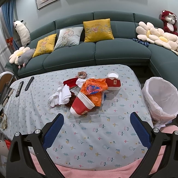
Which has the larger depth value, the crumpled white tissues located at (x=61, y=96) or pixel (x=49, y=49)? Looks like pixel (x=49, y=49).
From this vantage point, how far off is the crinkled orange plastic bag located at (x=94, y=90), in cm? Estimated at 35.6 centimeters.
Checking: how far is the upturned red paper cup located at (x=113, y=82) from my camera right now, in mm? I'd say 384 millimeters.
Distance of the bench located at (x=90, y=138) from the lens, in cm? Close to 27.6 centimeters.
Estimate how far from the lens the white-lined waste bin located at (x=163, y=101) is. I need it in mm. Its depth is about 397 millimeters.
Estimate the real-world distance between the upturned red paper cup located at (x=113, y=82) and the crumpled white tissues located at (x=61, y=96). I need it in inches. Approximately 10.3 inches.
